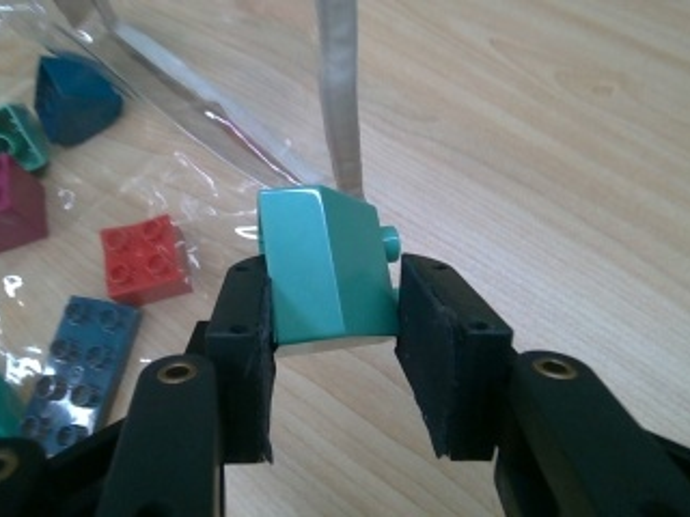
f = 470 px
Suppose the planner flips the frame vertically. Which side, left or right, holds the red brick near (143, 259)?
Answer:
left
Of right or left, which half of the picture contains the dark blue plate near (85, 356)?
Answer:
left
If the camera's view of one object were obstructed by the other after lining them up, which would be doing the obstructing, the teal brick near (326, 268) or the red brick near (143, 259)?
Answer:
the teal brick
To bring the teal brick near (326, 268) horizontally closer to the red brick near (143, 259), is moving it leftward in the image the wrong way?
Answer:
no
Which half of the photo, left or right, would you crop off to get rid of the magenta brick near (7, 199)?
Answer:
left
Is less or more of the magenta brick near (7, 199) found on the photo's left half than on its right half?
Answer:
more
